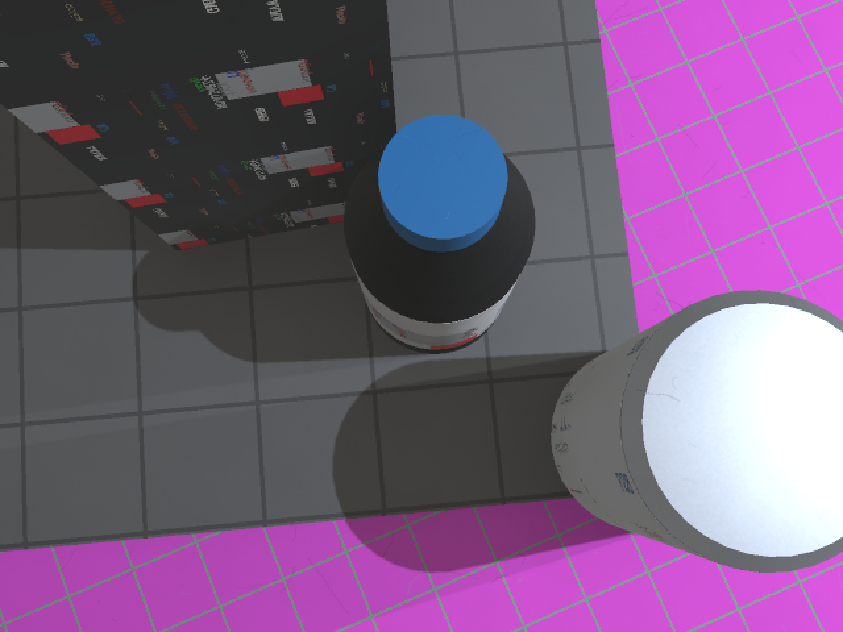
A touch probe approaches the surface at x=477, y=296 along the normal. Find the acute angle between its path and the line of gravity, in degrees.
62 degrees

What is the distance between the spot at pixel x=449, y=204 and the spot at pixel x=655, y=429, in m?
0.070 meters

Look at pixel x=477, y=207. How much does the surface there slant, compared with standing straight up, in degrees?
90 degrees

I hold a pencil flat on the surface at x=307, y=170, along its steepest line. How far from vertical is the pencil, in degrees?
0 degrees

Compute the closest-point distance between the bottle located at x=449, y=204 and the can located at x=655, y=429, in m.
0.035 meters

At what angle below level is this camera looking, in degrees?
81 degrees

